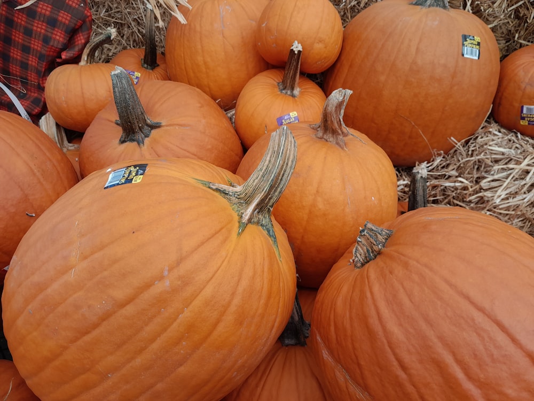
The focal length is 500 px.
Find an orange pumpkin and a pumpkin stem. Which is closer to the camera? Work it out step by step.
Orange pumpkin: at (330, 189), depth ≈ 82.6 cm
Pumpkin stem: at (262, 185), depth ≈ 64.8 cm
Compare the depths: 64.8 < 82.6
Answer: pumpkin stem
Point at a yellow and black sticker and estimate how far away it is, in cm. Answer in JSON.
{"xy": [126, 175], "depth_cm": 66.2}
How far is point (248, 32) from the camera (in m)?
1.184
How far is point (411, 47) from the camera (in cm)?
107.7
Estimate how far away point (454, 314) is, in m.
0.605
